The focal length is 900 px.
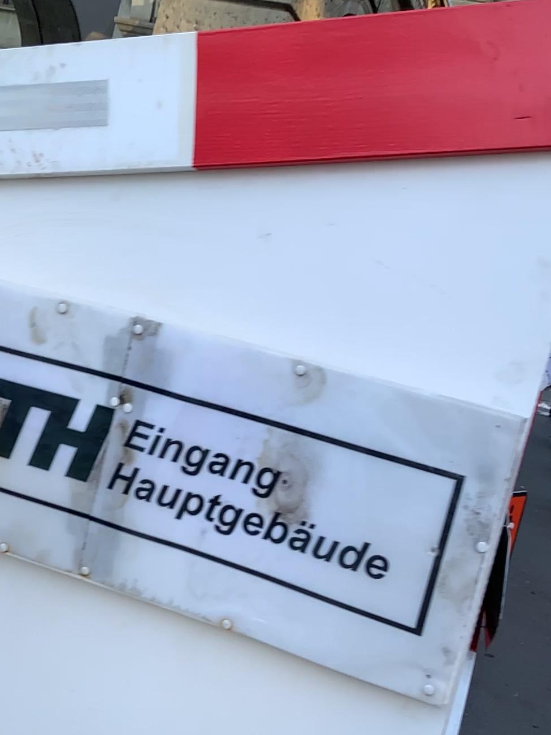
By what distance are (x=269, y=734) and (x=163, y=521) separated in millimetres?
257

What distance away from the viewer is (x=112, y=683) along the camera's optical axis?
102cm

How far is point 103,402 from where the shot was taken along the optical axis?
97 cm

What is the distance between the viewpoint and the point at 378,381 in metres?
0.90

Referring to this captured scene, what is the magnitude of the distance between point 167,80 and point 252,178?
0.46 ft

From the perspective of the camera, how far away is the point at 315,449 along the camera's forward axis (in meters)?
0.92

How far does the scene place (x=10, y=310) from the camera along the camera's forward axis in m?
0.99

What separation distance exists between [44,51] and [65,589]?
613 mm

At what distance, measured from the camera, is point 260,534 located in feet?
3.09

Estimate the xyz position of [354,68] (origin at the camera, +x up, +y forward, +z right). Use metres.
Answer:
(0.31, 0.93, 0.08)

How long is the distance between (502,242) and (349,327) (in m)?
0.18

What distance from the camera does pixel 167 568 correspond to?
96 cm

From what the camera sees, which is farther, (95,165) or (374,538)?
(95,165)

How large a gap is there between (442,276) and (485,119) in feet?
0.52

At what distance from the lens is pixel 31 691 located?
104 centimetres

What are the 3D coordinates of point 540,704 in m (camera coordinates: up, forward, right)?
(-1.76, 4.81, 1.39)

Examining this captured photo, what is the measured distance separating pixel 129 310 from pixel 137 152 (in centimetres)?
17

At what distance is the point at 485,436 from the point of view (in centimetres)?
88

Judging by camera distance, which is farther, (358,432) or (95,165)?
(95,165)

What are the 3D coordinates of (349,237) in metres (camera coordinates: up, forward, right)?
(0.14, 0.95, 0.08)
